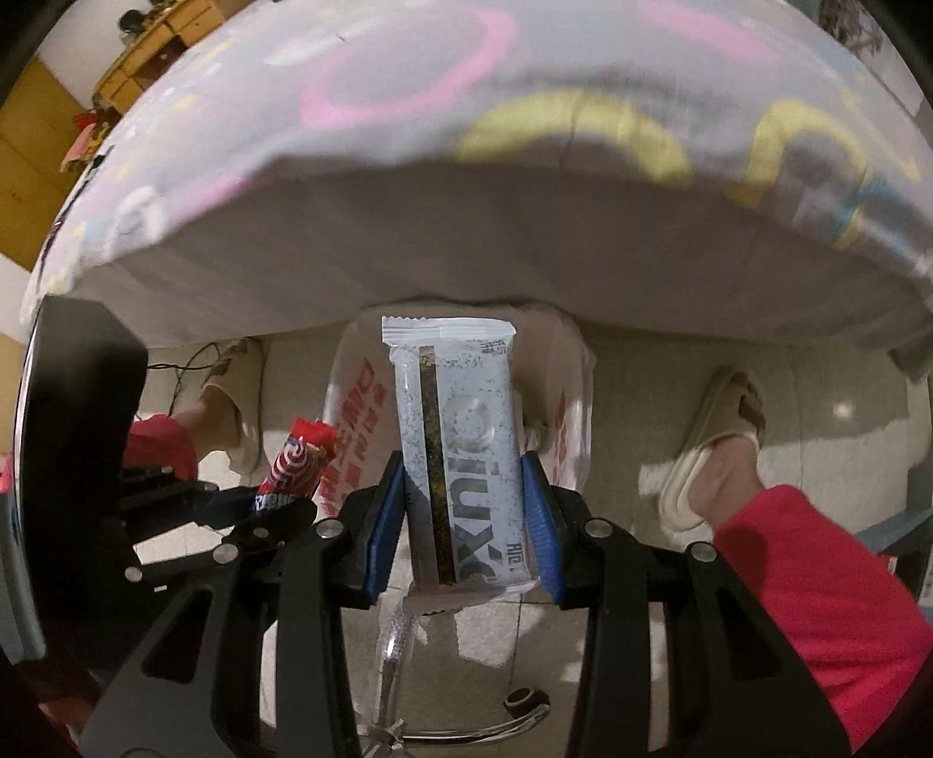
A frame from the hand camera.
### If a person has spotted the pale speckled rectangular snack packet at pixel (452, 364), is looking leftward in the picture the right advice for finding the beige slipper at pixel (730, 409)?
no

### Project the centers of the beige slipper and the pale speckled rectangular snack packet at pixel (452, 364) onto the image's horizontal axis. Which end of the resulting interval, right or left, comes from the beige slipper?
right

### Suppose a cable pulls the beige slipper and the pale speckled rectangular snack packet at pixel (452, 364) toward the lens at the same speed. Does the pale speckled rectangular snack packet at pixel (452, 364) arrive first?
yes

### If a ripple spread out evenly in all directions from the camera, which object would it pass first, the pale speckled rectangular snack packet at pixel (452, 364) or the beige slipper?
the pale speckled rectangular snack packet

